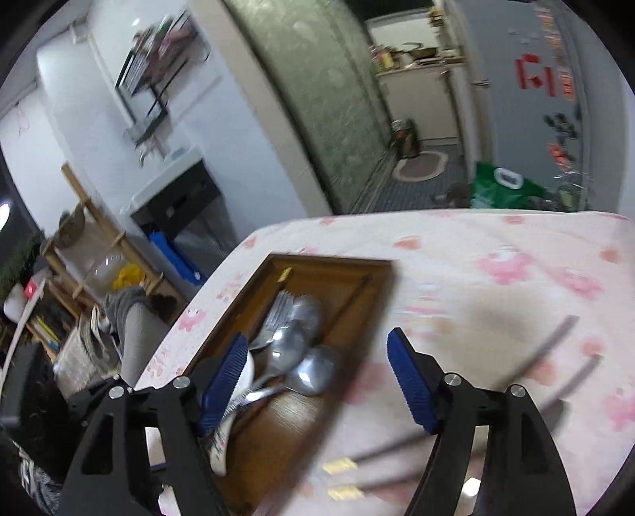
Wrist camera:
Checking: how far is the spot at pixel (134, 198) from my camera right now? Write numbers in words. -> Sixty-nine centimetres
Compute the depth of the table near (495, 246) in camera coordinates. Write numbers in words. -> Twenty-one centimetres
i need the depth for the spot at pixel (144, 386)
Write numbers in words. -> Twenty-eight centimetres
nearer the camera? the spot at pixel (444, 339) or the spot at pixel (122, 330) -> The spot at pixel (444, 339)
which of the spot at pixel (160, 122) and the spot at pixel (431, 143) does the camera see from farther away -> The spot at pixel (431, 143)
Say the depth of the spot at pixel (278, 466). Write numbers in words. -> Fifteen centimetres
